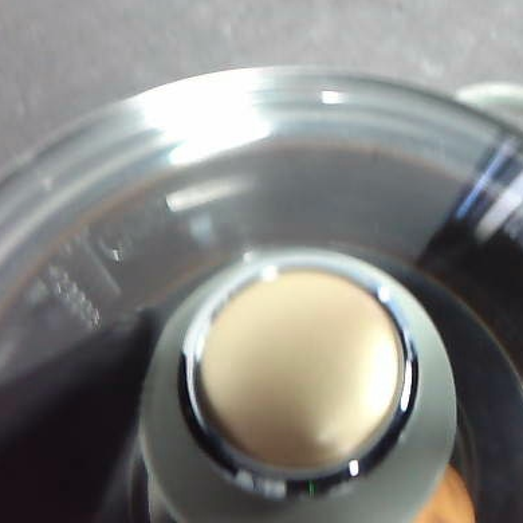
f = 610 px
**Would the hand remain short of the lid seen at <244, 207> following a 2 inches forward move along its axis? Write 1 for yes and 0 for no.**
1

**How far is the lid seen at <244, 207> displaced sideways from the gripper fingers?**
left 1.5 inches

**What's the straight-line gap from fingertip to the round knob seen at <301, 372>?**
around 0.7 inches

